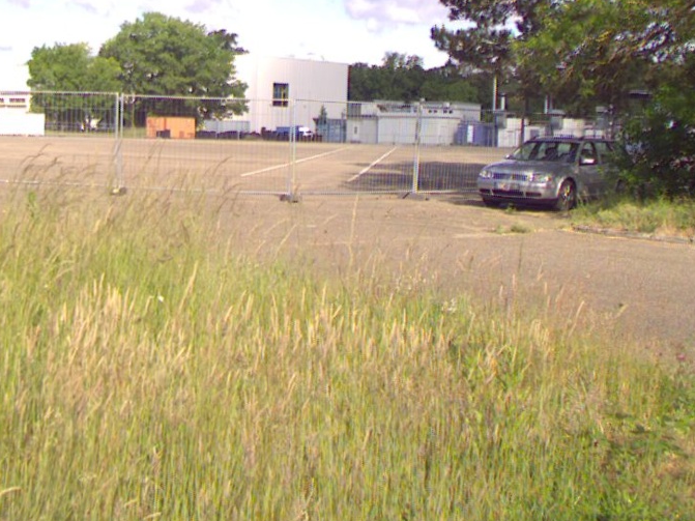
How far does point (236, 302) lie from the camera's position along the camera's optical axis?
6805 millimetres

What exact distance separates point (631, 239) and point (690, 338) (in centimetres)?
771

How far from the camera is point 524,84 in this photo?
25.9 meters

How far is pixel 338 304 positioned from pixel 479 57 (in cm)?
1876

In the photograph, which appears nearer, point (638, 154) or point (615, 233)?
point (615, 233)

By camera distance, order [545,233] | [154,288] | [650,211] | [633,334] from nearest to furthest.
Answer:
[154,288]
[633,334]
[545,233]
[650,211]

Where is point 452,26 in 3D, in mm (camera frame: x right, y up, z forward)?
(2463, 5467, 25308)

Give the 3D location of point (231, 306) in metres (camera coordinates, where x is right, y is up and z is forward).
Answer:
(-0.77, -0.29, 6.78)

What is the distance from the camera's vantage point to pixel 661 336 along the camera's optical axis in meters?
8.48

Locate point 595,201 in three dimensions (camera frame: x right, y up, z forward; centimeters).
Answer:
(438, 109, 1980)

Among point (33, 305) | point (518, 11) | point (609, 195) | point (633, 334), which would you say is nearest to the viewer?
point (33, 305)

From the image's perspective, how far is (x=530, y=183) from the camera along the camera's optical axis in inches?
810

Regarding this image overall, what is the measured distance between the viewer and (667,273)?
11.8 meters

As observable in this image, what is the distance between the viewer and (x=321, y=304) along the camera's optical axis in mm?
6486

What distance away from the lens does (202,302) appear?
6.37 m

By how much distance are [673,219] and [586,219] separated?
5.13 ft

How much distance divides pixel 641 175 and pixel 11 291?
15706 millimetres

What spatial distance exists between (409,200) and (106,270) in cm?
1557

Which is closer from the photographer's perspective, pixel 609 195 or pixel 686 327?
pixel 686 327

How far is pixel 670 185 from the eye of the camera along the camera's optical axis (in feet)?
62.0

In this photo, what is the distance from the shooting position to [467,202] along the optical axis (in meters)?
21.5

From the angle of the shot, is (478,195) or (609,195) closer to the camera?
(609,195)

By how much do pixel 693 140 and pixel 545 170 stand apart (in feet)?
8.92
